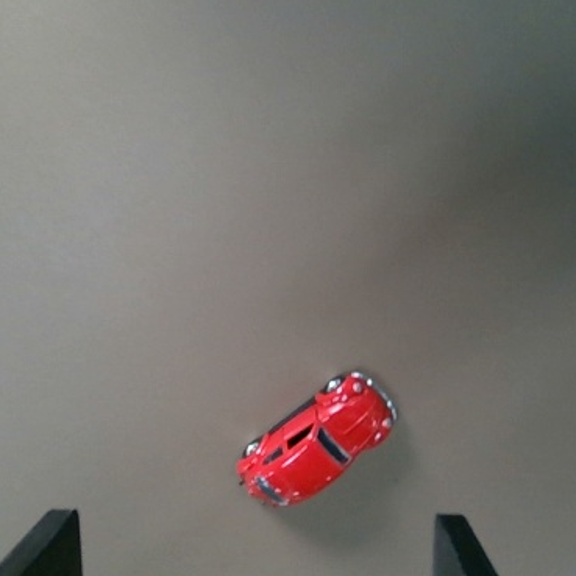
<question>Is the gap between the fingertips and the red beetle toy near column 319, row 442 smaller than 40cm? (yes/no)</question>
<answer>yes</answer>
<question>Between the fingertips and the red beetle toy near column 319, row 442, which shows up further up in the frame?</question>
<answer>the red beetle toy near column 319, row 442</answer>
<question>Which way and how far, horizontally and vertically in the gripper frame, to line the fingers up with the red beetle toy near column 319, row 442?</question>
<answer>2.2cm right, then 3.7cm down</answer>
